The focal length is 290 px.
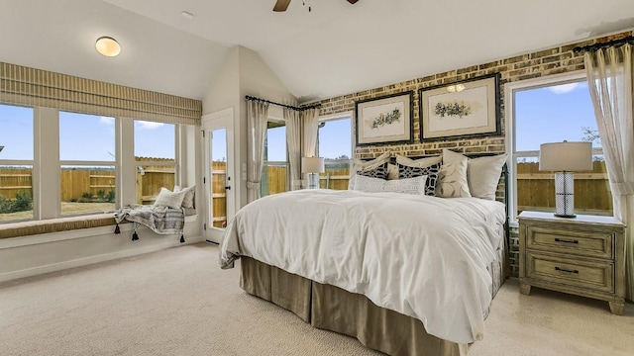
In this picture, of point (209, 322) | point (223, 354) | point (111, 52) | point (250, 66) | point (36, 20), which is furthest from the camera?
point (250, 66)

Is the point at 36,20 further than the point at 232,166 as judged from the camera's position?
No

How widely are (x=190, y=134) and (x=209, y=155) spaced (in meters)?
0.54

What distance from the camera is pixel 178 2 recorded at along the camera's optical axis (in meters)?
3.15

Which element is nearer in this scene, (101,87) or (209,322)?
(209,322)

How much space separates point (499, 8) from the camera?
9.21 feet

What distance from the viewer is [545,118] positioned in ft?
10.2

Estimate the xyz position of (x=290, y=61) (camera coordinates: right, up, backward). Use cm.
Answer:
(-40, 176, -443)

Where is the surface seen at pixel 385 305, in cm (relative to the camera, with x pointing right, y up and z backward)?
(38, -70, -162)

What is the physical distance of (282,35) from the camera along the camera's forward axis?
12.8 feet

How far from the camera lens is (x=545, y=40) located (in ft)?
9.57

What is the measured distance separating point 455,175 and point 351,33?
6.92 ft

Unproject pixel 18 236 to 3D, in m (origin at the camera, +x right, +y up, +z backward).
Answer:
(-3.22, -0.63, -3.16)

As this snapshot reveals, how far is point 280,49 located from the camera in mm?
4262

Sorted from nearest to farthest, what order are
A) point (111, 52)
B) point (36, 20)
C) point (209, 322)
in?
point (209, 322) < point (36, 20) < point (111, 52)

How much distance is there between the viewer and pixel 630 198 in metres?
2.52

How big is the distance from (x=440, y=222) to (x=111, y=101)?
4401mm

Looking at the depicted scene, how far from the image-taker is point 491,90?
3.29 metres

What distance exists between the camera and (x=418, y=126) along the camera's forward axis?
12.7 feet

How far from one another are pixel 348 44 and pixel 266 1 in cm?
116

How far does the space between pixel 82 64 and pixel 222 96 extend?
67.0 inches

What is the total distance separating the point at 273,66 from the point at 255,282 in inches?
133

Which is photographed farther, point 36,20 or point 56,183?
point 56,183
